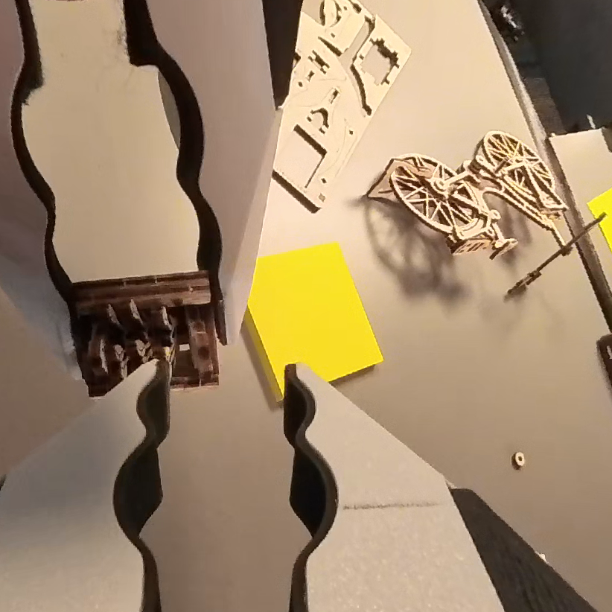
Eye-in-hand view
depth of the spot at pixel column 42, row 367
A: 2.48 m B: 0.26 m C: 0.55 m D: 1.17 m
B

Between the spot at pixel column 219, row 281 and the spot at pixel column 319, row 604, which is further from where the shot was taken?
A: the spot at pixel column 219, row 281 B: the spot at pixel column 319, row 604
A

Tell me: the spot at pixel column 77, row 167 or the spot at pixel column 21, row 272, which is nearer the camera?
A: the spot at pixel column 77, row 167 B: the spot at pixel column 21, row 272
B

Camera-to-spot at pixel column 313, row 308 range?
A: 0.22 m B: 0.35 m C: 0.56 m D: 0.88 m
B

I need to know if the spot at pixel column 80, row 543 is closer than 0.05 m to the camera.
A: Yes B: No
B

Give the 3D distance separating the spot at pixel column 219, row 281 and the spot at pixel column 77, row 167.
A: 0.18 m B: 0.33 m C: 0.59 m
A

